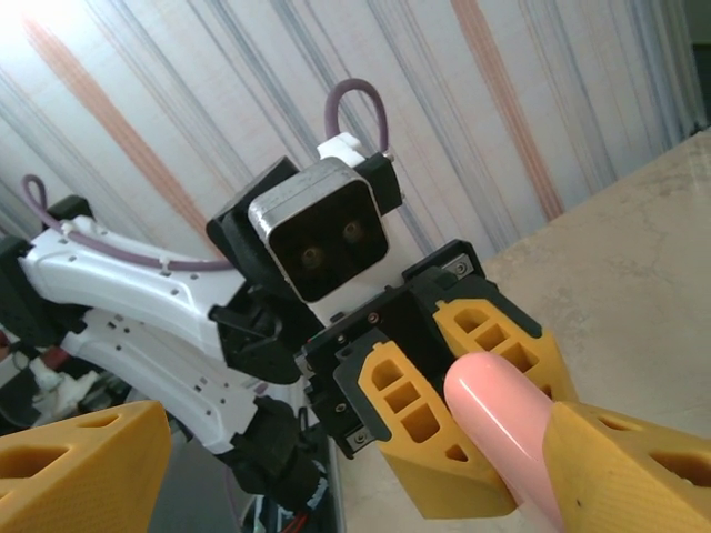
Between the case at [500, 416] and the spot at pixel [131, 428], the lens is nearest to the spot at pixel [131, 428].
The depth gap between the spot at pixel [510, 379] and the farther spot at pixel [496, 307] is 4.0 cm.
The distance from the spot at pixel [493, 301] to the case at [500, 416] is 5.7 cm.
